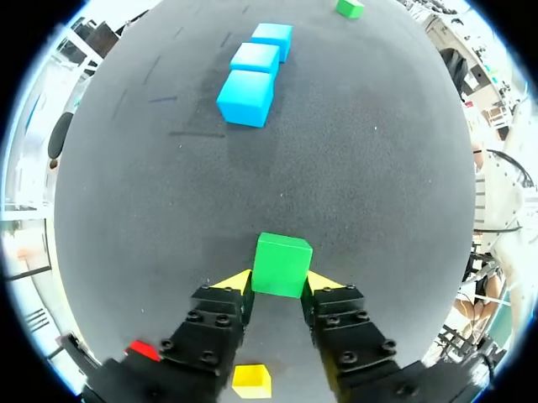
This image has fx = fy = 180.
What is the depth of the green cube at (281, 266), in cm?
9.8
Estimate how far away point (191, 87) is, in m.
0.120
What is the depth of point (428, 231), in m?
0.128
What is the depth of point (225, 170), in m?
0.121
